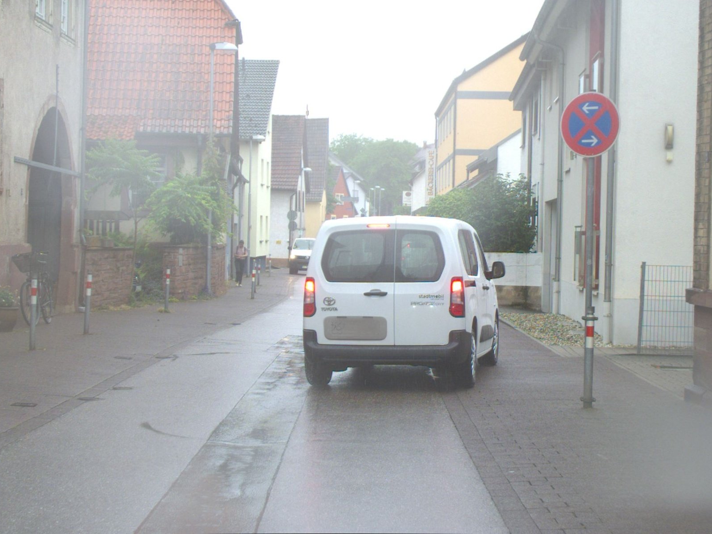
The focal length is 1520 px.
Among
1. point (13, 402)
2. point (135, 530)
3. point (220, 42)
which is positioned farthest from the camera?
point (220, 42)

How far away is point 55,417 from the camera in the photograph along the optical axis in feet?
41.8

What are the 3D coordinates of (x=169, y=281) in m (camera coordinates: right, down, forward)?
(-4.50, 0.36, 36.68)

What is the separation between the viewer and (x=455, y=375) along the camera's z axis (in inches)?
614

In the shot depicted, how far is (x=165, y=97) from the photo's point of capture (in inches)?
1584

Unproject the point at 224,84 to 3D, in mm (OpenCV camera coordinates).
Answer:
(-3513, -4854, 40699)

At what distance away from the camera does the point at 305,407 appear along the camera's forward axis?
15264mm

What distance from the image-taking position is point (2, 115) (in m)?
23.1

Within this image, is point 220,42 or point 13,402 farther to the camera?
point 220,42

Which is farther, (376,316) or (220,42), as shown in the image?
(220,42)

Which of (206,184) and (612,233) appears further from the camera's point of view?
(206,184)

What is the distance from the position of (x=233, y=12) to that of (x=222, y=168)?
6.17 meters

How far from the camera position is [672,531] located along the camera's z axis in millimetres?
8297

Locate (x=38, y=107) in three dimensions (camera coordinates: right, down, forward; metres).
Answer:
(-5.15, -2.56, 24.66)

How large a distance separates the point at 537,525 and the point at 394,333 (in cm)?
691

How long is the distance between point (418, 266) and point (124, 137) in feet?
61.8

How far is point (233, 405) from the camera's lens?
47.1 feet

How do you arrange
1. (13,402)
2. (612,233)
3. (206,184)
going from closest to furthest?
(13,402), (612,233), (206,184)

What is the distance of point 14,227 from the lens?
2308cm

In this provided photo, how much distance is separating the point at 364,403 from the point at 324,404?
1.38ft

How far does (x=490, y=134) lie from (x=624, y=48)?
49.0 meters

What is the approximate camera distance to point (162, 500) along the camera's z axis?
927 centimetres

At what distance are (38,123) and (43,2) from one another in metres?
2.02
